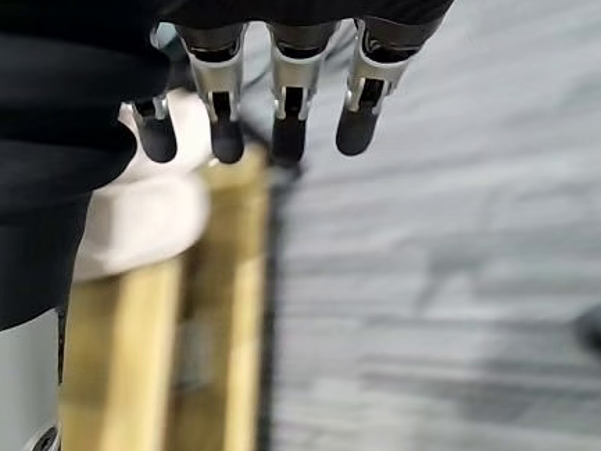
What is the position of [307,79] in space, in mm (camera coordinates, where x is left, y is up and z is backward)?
(-2, 49, -148)

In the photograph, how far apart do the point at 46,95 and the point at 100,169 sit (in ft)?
0.042

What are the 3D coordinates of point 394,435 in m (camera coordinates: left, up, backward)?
(-0.143, -0.321, -0.686)

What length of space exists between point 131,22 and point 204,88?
3.98 inches

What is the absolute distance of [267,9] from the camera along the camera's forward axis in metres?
0.088

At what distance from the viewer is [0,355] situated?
0.060 metres

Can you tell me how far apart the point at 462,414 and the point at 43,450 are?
673 mm

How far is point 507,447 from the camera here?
2.013 feet

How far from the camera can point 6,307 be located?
0.058 m

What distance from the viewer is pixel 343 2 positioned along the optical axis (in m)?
0.087

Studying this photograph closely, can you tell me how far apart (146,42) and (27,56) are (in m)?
0.016

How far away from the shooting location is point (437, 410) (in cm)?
66.3

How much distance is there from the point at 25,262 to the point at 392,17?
3.31 inches

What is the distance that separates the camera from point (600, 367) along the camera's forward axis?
22.92 inches

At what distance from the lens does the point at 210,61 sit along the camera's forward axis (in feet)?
0.455

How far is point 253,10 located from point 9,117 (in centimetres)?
5.7

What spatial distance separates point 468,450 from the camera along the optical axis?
24.99 inches

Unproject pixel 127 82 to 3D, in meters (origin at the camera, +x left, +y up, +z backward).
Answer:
(0.023, 0.019, -0.056)
